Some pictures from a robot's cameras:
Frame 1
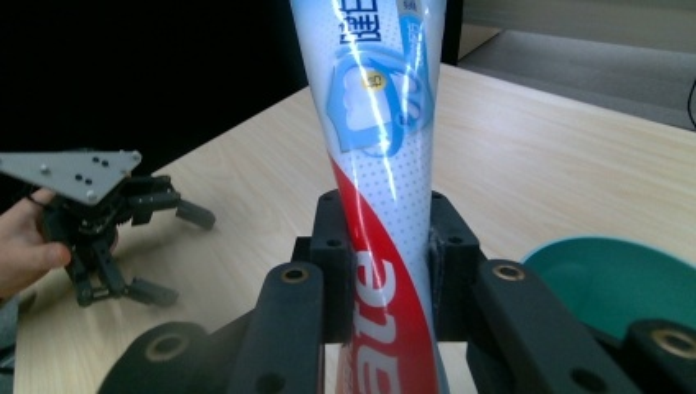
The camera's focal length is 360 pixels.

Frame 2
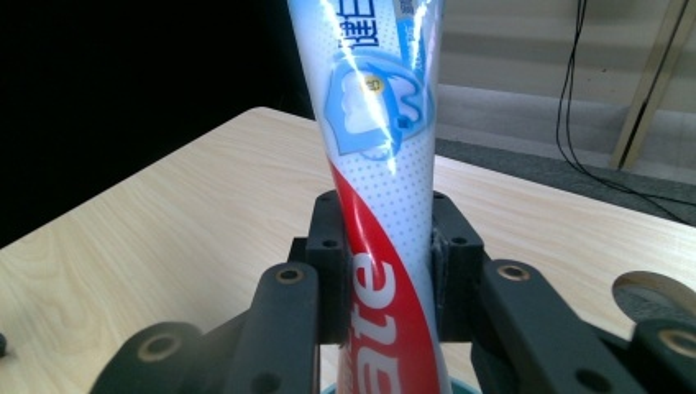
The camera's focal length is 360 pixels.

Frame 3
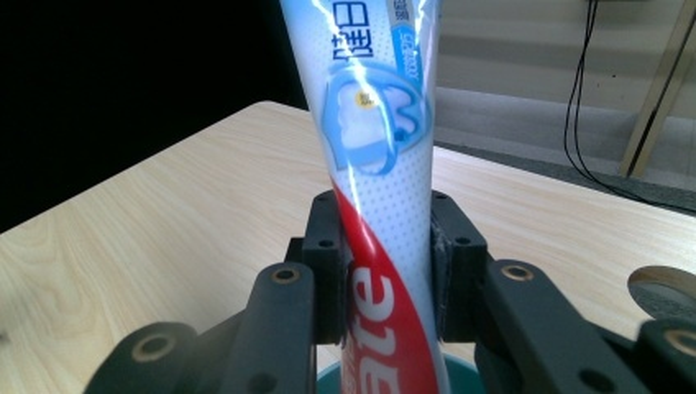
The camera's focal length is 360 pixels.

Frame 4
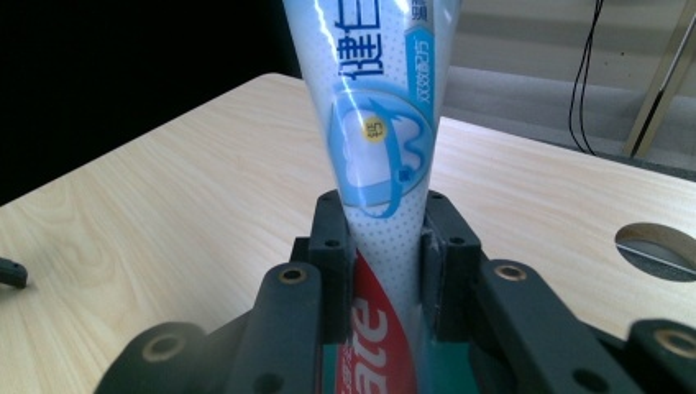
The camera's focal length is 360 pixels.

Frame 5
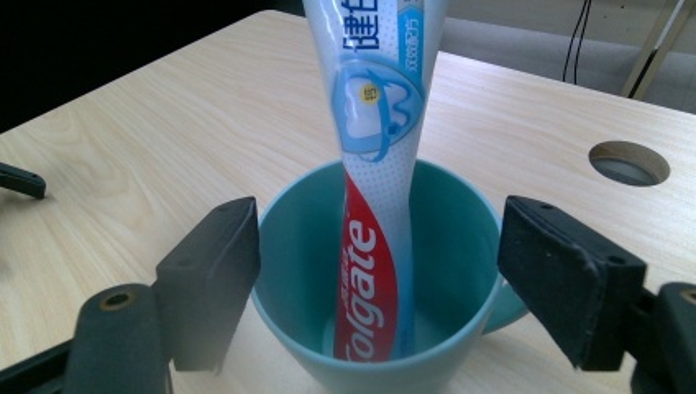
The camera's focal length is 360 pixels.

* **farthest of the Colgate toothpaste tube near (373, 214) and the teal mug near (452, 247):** teal mug
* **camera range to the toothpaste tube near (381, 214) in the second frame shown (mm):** 82
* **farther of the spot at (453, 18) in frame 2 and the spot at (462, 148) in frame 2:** spot at (462, 148) in frame 2
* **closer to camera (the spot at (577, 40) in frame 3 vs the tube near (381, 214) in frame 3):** tube near (381, 214) in frame 3
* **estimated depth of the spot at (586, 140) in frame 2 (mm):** 1212
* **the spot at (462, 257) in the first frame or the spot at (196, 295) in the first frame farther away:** spot at (196, 295) in the first frame
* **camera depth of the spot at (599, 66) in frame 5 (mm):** 1162
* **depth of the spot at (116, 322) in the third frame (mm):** 276
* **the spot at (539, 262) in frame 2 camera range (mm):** 269
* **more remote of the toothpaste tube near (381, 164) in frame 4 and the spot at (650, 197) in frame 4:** spot at (650, 197) in frame 4
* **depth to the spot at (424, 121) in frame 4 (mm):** 82
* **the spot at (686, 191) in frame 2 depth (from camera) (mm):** 1093
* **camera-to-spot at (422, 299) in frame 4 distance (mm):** 89
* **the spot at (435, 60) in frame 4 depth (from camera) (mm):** 80
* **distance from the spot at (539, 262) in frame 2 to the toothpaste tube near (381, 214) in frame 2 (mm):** 236
